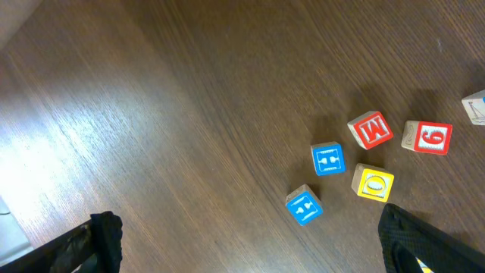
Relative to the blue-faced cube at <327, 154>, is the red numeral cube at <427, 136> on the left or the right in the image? right
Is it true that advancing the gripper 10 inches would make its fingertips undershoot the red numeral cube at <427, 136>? no
